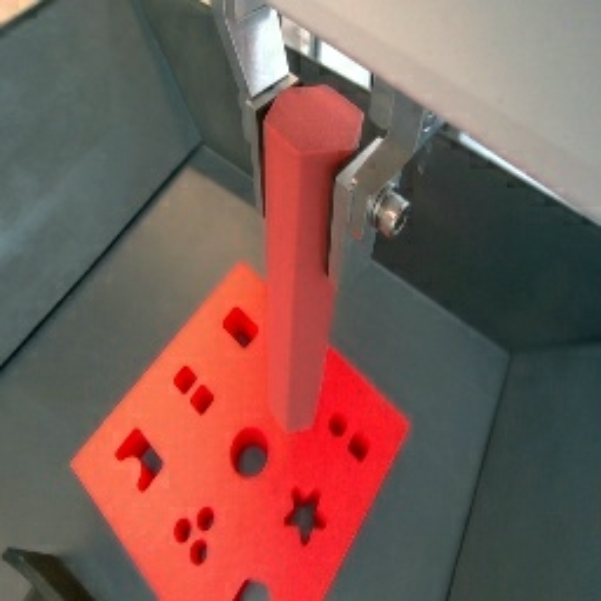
Input: I'd like the distance from the camera to the spot at [186, 156]. Use inches.
Output: 21.7
Input: So which is further, the spot at [550, 491] or the spot at [146, 160]?
Output: spot at [146, 160]
Input: Which one is more in the foreground, the spot at [318, 487] or the spot at [461, 482]?
Output: spot at [318, 487]
Input: Compute the norm of the vector from the spot at [97, 362] to the spot at [254, 203]. Use inches.
Output: 10.1
Input: Quick one: how much further out is the spot at [254, 203] than the spot at [97, 362]? Use inches.
Output: 4.1
